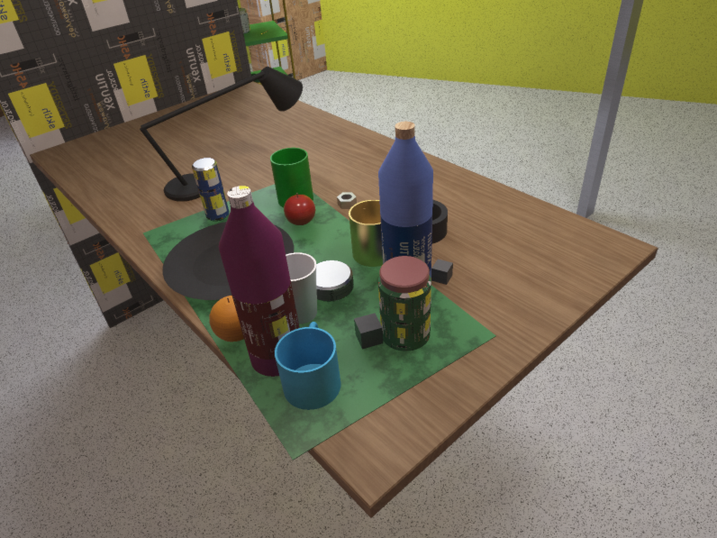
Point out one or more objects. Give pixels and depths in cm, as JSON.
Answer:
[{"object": "nut", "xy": [346, 200], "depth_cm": 123.2}, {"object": "cube", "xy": [441, 271], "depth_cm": 100.0}, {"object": "can", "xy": [333, 280], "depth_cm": 98.8}, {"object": "mug", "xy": [366, 233], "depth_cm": 102.2}]

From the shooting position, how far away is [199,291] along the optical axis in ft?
3.365

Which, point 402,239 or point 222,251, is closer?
point 222,251

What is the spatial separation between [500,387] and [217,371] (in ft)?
3.983

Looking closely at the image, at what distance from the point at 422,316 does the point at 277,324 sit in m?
0.220

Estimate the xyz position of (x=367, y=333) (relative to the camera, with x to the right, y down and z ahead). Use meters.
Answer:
(0.015, 0.104, 0.883)

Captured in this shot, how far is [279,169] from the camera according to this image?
1195 mm

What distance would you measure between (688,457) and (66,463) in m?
1.729

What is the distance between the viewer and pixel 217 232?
3.861 feet

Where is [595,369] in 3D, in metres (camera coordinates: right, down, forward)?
(0.743, 0.313, 1.717)

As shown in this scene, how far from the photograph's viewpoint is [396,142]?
33.09 inches

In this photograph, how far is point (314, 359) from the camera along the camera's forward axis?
34.27 inches

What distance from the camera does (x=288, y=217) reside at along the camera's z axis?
1.171m

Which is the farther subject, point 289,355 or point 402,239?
point 402,239

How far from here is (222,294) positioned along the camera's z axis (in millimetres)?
1013

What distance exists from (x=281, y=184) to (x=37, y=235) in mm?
1873

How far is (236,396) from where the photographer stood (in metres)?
1.730

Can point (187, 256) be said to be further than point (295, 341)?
Yes
